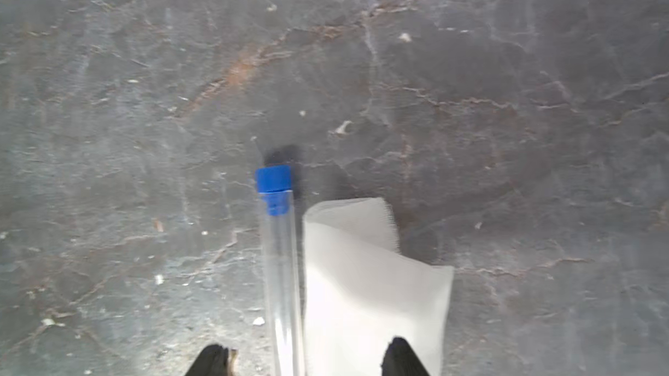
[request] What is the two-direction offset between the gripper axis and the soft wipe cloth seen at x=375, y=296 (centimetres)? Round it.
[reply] right by 3 centimetres, down by 4 centimetres
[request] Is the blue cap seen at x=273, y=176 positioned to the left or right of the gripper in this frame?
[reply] left
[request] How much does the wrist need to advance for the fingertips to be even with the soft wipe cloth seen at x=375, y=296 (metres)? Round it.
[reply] 0.06 metres
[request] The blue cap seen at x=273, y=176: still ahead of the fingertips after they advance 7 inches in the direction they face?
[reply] no
